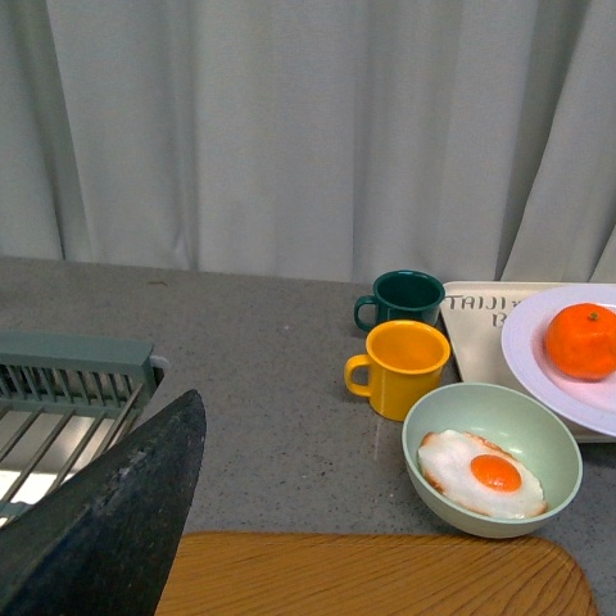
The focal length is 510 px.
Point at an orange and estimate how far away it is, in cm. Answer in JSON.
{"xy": [587, 336], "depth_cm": 49.0}
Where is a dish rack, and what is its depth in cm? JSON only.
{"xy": [48, 401], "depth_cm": 54.0}
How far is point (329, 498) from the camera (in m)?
0.401
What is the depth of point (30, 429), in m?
0.509
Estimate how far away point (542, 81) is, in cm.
54.9
